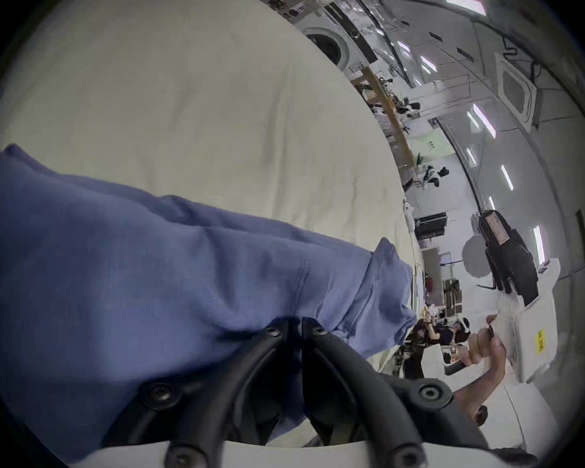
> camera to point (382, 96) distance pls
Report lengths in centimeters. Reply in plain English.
Depth: 118.1 centimeters.
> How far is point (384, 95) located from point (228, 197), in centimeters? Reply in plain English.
Around 179.0 centimeters.
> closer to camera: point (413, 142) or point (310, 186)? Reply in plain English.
Point (310, 186) is nearer the lens.
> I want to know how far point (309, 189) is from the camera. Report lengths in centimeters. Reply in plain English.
Point (309, 189) sits about 17.7 centimeters away.
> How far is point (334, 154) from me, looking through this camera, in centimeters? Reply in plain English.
Roughly 24.2 centimeters from the viewpoint.
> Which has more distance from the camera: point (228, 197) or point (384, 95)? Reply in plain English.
The farther one is point (384, 95).
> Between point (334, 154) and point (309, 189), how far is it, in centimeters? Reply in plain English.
10.5 centimeters
